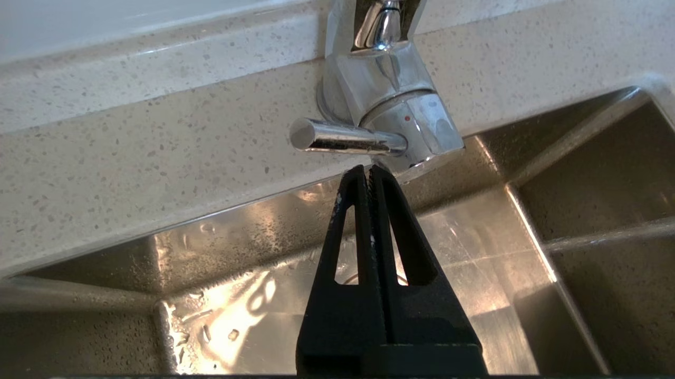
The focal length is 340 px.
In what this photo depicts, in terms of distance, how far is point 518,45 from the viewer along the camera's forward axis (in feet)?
1.029

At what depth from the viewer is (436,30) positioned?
307 millimetres

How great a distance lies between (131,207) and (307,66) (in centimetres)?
17.2

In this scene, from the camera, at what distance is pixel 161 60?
0.228 m

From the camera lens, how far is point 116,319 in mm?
334

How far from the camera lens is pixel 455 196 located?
471 millimetres

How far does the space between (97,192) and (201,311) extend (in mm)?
226

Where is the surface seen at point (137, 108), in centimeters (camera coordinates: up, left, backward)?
(6.3, 15.0, -25.4)

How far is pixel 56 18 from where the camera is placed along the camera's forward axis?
0.183 metres

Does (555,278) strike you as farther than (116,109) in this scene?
Yes

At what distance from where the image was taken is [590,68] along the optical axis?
1.023ft

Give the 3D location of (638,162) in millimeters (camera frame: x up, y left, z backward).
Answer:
(28, -277, -314)

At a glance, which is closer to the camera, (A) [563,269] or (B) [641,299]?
(B) [641,299]

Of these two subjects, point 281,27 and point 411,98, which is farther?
point 281,27

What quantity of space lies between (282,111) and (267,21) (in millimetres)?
64

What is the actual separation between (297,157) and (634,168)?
313mm

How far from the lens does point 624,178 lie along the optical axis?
32.9 centimetres

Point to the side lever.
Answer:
[343, 140]
